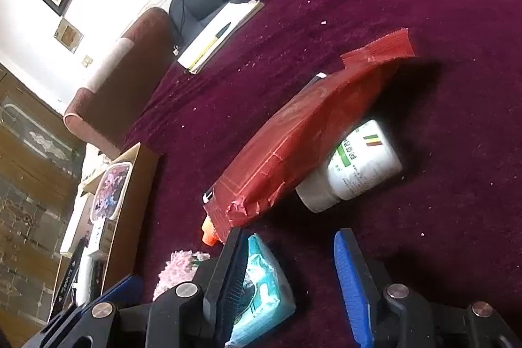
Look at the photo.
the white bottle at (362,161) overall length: 56 millimeters
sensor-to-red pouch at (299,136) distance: 148 millimeters
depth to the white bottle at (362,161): 145 millimeters
